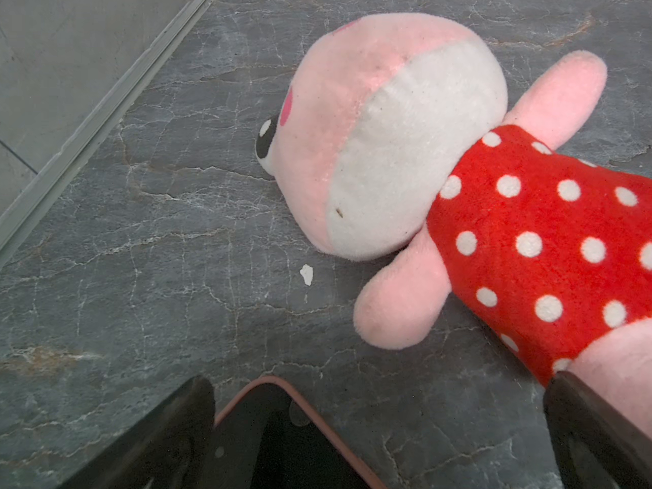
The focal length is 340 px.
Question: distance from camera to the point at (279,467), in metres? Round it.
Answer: 0.13 m

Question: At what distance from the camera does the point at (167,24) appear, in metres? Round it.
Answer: 0.35 m

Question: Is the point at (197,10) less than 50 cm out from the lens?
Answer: yes

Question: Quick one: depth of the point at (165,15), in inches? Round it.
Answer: 14 in

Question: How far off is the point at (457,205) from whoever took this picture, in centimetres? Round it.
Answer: 11 cm

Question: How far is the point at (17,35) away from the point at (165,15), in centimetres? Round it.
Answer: 14 cm

